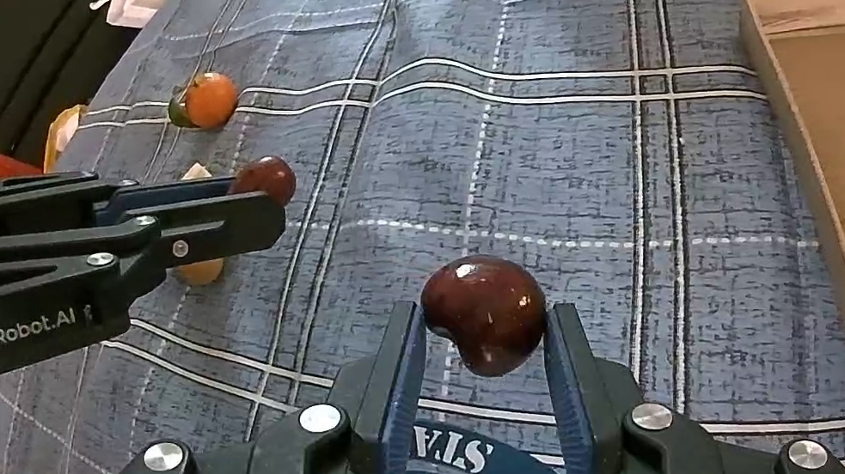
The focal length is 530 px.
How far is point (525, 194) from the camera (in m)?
0.220
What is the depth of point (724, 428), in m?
0.151
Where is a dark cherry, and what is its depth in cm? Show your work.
Position in the image: (483, 302)
Edge pixels: (447, 265), (529, 354)
Size in pixels = sqrt((529 - 447)^2 + (354 - 265)^2) = 121 px
Physical size ≈ 2.9 cm
Depth = focal length * physical size / size in pixels = 530 * 2.9 / 121 = 12.7 cm
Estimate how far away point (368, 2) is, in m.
0.323
